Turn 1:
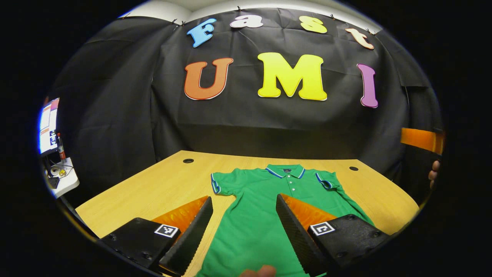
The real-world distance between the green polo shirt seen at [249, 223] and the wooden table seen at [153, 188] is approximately 34.1 centimeters.
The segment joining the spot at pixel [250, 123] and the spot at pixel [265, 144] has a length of 14.3 centimeters.
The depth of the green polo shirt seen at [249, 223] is 23.3 centimeters.
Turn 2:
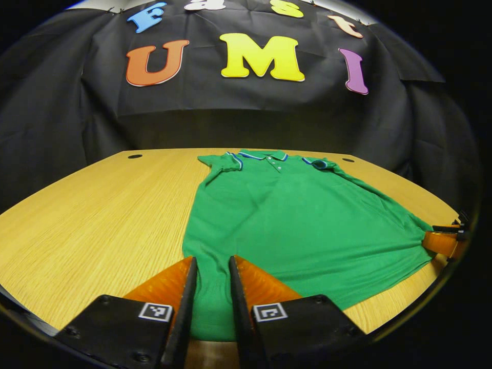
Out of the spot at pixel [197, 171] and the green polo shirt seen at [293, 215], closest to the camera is the green polo shirt seen at [293, 215].
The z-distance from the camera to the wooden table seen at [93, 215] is 16.8 centimeters.
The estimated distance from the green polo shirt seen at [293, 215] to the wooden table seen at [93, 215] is 30.9 centimeters.
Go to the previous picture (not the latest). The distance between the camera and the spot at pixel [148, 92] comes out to 58.2 centimeters.
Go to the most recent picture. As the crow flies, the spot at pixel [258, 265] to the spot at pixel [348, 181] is 34.6 centimeters.
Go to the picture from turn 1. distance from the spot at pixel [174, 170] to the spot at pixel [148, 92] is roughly 64.0 centimeters
